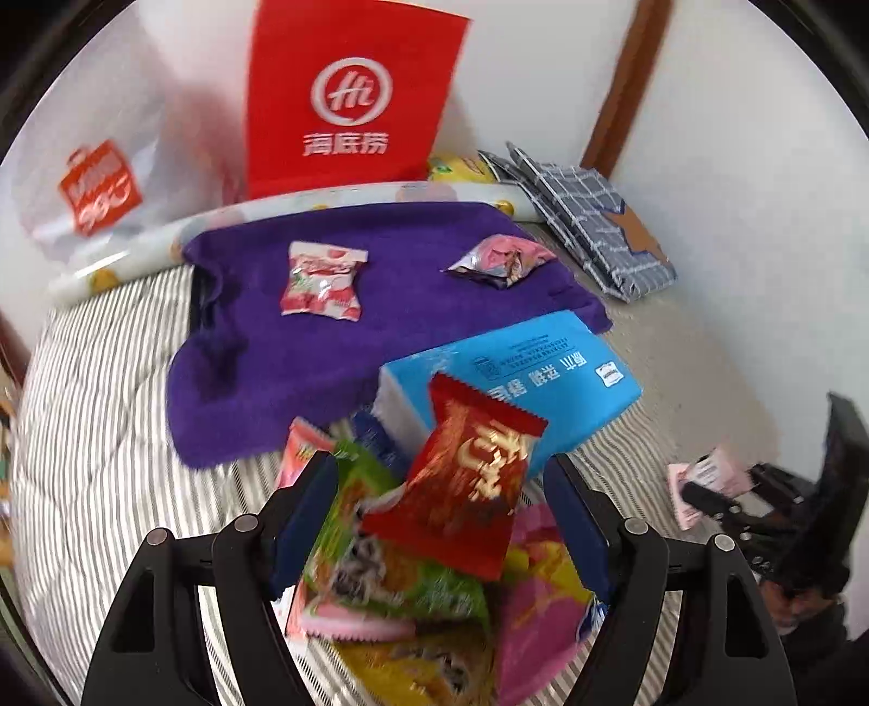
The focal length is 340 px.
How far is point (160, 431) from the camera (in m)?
0.162
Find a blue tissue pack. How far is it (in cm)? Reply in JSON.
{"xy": [522, 380], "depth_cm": 17.5}
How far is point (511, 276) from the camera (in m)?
0.303
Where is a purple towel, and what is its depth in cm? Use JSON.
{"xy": [283, 359], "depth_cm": 21.6}
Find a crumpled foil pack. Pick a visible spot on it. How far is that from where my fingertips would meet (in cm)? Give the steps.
Where the fingertips would meet: pixel (440, 457), depth ≈ 13.1 cm
Crumpled foil pack: pixel (503, 261), depth ≈ 28.1 cm
Ahead = object depth - fingertip depth = 28.1 - 13.1 = 15.0 cm
Right of the fingertips ≈ 5.5 cm
Down from the fingertips ≈ -13.0 cm
Straight-line distance = sqrt(ahead^2 + right^2 + down^2) = sqrt(15.0^2 + 5.5^2 + (-13.0)^2) = 20.6 cm
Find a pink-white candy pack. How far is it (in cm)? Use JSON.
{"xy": [322, 283], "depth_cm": 24.2}
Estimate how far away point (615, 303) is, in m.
0.378
